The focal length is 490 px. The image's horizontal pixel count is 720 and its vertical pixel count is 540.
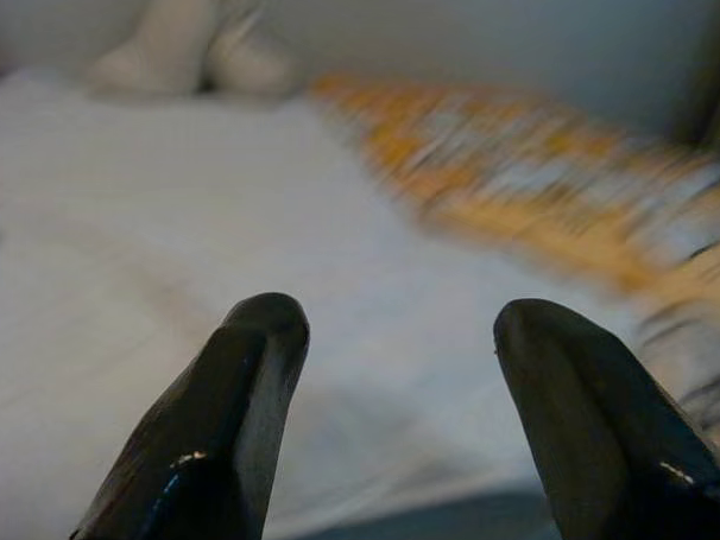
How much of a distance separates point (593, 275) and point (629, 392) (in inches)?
21.83

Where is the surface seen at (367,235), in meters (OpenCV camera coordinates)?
(0.010, -0.043, 0.620)

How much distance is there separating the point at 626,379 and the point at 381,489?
12.95 inches

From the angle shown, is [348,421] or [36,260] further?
[36,260]

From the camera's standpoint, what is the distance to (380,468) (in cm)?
36.5

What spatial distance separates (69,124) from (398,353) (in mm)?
840

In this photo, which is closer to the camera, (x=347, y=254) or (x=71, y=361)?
(x=71, y=361)

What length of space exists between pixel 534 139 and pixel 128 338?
0.912 metres

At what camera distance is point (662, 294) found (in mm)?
506

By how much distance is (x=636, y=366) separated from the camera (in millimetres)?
71

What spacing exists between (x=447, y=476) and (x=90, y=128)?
887 millimetres

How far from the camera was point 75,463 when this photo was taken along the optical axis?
331mm

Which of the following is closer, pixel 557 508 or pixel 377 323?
pixel 557 508

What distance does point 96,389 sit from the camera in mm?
368

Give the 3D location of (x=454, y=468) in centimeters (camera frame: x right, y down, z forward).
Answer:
(7.2, 15.2, 36.9)

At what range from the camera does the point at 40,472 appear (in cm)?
32.4

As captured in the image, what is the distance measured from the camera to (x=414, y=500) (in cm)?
36.0

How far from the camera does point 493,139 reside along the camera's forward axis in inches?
40.04

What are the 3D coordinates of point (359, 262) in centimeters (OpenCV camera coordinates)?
(-0.1, -0.8, 55.5)

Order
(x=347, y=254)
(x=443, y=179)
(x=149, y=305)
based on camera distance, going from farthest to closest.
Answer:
1. (x=443, y=179)
2. (x=347, y=254)
3. (x=149, y=305)

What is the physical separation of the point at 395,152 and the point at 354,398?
60.3 cm

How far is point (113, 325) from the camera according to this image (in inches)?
16.73

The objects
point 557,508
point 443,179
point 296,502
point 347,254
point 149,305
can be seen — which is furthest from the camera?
point 443,179
